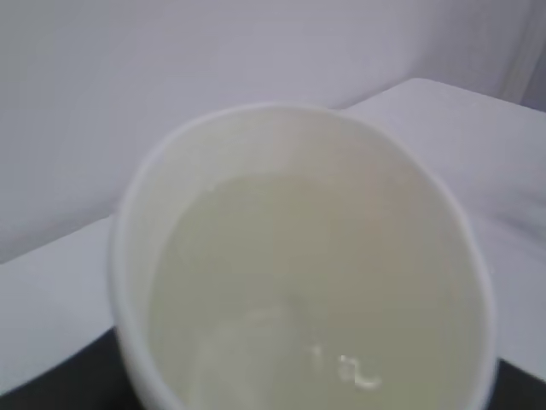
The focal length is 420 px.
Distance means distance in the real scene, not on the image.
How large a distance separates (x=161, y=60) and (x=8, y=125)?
0.116m

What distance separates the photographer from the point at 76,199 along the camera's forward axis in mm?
327

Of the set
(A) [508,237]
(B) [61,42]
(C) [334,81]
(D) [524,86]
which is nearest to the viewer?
(B) [61,42]

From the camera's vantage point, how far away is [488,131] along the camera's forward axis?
0.577 m

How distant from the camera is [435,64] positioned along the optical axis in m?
0.802

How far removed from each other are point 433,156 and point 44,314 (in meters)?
0.420

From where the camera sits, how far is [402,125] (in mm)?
569

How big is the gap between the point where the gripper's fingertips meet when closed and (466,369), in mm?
57

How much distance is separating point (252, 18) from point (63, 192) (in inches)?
8.53

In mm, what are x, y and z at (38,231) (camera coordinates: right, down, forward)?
(-175, 30, 316)

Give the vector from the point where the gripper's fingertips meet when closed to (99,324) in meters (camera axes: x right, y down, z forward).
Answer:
(-0.108, 0.045, 0.137)

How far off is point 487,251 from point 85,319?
0.309 meters

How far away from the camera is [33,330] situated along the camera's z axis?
24.8 centimetres

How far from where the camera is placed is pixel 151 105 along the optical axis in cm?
33.7

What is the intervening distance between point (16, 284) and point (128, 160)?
12.1 centimetres

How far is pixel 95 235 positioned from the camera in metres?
0.323

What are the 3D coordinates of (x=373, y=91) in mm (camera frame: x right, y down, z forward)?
(156, -154, 655)

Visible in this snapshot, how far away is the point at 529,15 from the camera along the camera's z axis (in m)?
1.218

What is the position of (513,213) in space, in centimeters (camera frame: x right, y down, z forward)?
(23.1, 2.1, 40.7)

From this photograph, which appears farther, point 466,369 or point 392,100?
point 392,100

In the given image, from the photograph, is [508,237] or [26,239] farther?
[508,237]

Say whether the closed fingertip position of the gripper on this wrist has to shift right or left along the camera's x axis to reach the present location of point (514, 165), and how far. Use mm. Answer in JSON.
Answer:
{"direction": "right", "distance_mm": 279}

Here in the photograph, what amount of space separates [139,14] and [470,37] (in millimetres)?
796

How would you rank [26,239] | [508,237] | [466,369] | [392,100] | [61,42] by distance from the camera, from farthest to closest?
[392,100]
[508,237]
[26,239]
[61,42]
[466,369]

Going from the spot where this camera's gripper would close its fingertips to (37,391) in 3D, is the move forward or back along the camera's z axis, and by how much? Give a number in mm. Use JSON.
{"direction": "back", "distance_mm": 55}

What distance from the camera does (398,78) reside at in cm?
70.2

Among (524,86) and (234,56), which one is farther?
(524,86)
